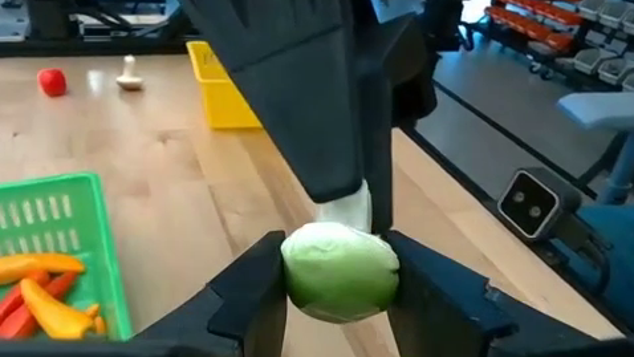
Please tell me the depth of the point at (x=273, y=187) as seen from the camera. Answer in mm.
371 millimeters.
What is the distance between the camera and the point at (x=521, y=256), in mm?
345 millimeters.
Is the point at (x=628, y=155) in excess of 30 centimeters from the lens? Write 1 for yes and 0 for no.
1
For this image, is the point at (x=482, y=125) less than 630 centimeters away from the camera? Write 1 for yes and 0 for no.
1
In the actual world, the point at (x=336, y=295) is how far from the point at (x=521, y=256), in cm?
30.3 centimeters.
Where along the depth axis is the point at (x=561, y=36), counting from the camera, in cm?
327.5 centimeters.
